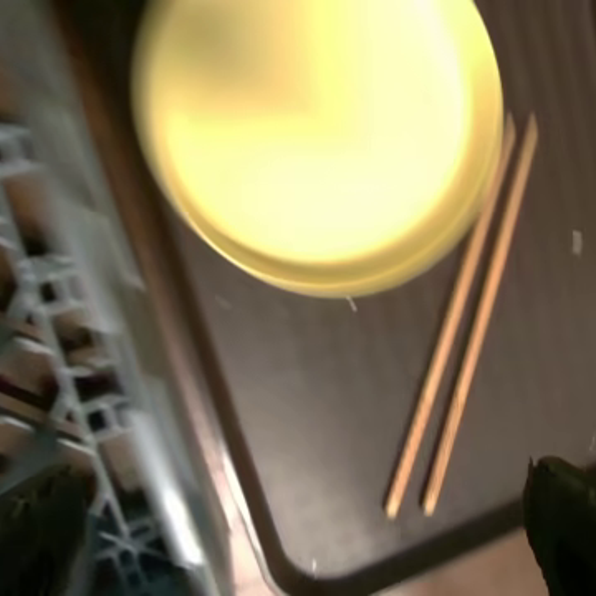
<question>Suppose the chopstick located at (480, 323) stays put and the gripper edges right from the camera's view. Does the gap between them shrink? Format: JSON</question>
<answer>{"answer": "yes"}</answer>
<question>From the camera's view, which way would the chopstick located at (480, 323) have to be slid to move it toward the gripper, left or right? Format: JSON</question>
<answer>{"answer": "left"}</answer>
